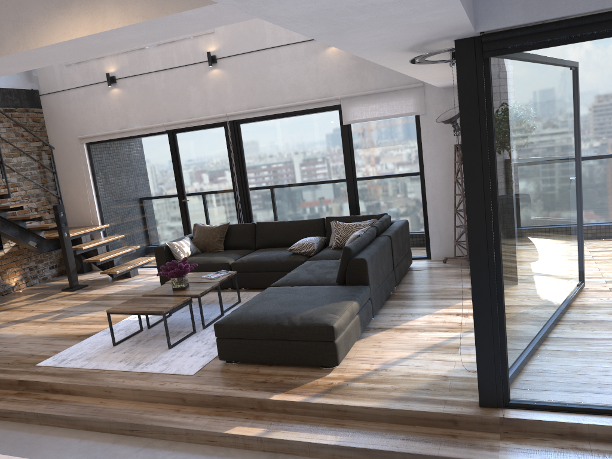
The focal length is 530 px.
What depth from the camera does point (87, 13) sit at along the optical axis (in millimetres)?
2380

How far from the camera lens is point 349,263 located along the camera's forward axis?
4682mm

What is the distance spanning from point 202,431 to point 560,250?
240cm

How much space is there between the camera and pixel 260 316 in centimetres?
405

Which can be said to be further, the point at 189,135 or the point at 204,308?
the point at 189,135

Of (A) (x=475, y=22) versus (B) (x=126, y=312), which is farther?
(B) (x=126, y=312)

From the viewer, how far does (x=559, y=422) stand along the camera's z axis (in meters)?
2.84

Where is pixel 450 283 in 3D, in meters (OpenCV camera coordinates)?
(1.52, 0.48, 5.57)

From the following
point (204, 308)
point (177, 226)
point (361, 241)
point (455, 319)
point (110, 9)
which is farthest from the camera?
point (177, 226)

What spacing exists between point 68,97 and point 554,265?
766cm

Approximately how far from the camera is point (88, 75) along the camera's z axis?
26.1ft

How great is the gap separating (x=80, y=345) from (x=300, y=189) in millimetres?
3419

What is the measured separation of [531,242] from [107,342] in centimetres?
391

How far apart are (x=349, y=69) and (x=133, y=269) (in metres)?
4.21

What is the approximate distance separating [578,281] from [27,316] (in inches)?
235

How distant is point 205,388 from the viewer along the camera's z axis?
3773mm

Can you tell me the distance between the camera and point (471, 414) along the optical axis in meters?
3.02

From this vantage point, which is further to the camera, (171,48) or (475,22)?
(171,48)

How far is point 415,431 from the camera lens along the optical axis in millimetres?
3093

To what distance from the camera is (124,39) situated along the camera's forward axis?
2574mm

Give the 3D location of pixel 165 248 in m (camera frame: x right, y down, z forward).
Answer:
(-1.75, 0.13, 6.61)

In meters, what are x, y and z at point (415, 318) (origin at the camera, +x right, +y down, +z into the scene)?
(0.96, 0.71, 4.65)

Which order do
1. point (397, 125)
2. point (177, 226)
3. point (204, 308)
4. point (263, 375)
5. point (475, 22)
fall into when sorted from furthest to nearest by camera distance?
point (177, 226) > point (397, 125) > point (204, 308) > point (263, 375) > point (475, 22)
